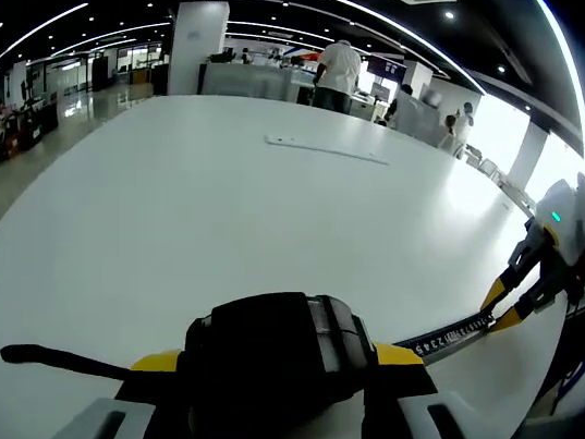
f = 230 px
From where the picture was taken, pixel column 453, row 217 is about 34.4 centimetres away.
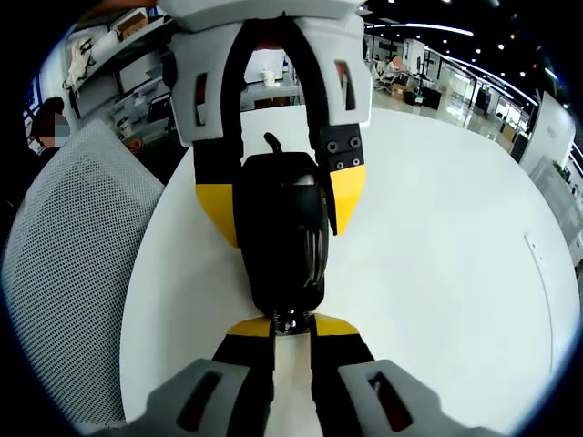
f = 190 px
From where the picture was taken, pixel column 369, row 166 is about 23.4 centimetres away.
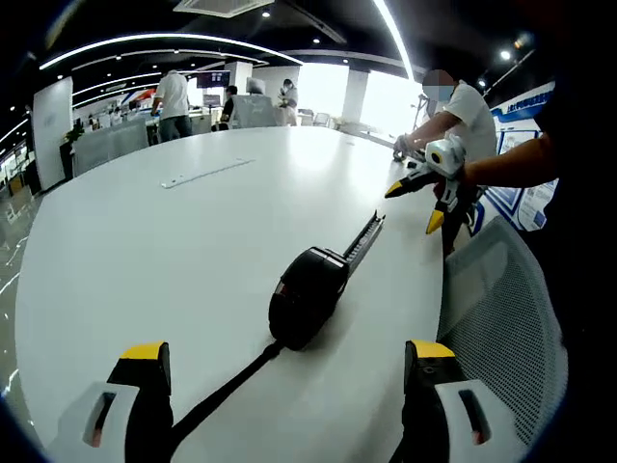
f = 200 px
From where the picture was taken, pixel column 227, row 399 is about 13.2 centimetres away.
